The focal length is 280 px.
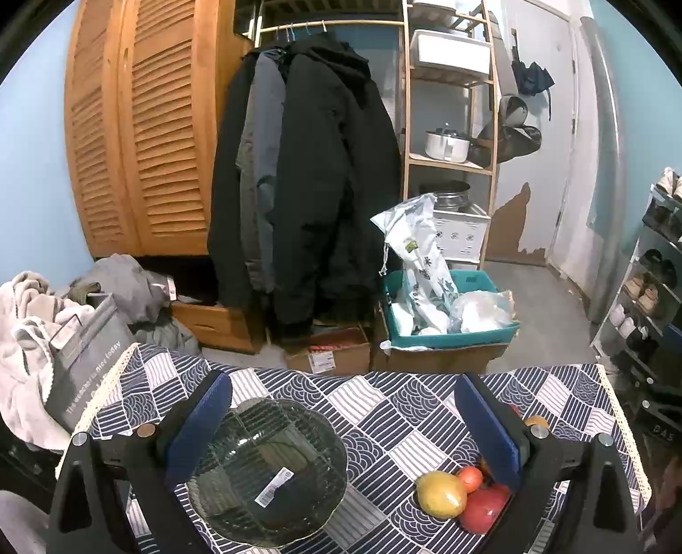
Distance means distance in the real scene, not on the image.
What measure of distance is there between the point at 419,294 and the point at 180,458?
67.1 centimetres

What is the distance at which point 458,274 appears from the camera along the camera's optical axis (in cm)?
82.7

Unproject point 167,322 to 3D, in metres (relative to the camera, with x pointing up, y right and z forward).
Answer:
(-0.160, -0.648, 0.867)

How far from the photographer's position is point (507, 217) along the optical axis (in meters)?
1.55

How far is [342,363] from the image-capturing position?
83.7cm

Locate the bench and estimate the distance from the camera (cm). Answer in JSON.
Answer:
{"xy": [388, 403], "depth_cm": 42.0}

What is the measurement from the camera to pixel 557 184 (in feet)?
4.47

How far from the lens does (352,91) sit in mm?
634

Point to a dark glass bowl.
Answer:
(272, 470)

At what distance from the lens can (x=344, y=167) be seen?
1.998ft

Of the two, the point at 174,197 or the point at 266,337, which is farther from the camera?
the point at 266,337

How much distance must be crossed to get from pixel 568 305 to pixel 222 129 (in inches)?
76.27

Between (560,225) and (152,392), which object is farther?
(560,225)

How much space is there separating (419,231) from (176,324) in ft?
3.00

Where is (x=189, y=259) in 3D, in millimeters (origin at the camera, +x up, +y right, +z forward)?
(75, -604, 976)

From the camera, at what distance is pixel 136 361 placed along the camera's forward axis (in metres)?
0.47

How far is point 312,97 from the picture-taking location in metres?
0.53

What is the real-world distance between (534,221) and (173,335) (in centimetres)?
214.6

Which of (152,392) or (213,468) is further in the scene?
(152,392)
